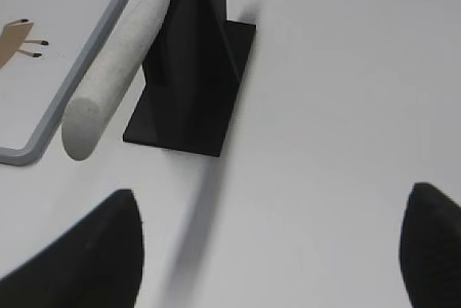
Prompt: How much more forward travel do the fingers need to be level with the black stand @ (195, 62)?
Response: Looks like 279 mm.

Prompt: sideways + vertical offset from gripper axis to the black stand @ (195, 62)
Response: Move 58 mm to the left and 46 mm down.

